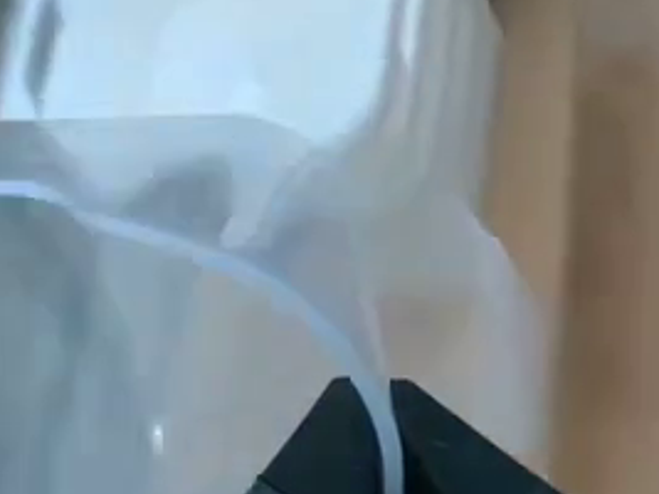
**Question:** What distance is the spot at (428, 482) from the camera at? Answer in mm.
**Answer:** 75 millimetres.

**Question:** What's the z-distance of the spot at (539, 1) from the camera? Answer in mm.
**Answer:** 377 millimetres.

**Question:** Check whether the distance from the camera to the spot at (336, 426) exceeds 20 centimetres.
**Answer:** Nope.

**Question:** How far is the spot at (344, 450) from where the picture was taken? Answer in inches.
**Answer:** 3.1 inches.

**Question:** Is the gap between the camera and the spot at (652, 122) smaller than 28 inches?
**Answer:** Yep.

